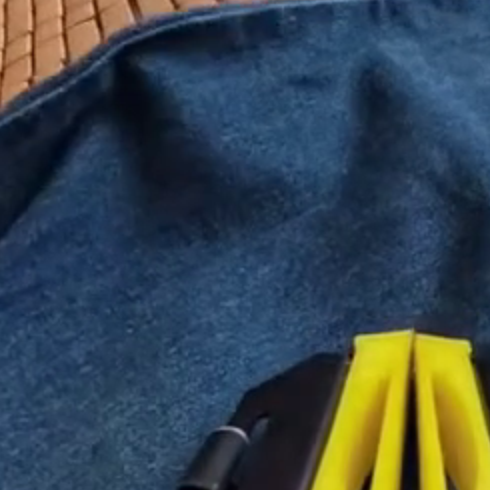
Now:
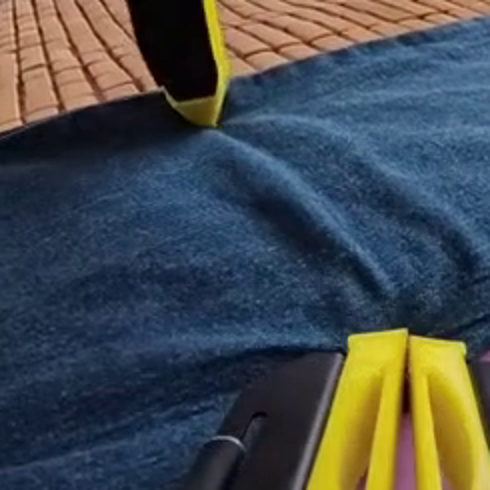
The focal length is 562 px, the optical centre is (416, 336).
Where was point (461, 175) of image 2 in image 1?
out of view
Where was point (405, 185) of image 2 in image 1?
out of view
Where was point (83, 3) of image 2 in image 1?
out of view
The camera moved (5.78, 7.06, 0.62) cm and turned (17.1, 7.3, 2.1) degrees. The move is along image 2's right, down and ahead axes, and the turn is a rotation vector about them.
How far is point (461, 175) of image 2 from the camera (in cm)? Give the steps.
Match in image 1: out of view, so can't triangulate
Estimated depth ~ 25.0 cm
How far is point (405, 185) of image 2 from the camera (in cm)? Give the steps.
Match in image 1: out of view, so can't triangulate
Estimated depth ~ 23.9 cm
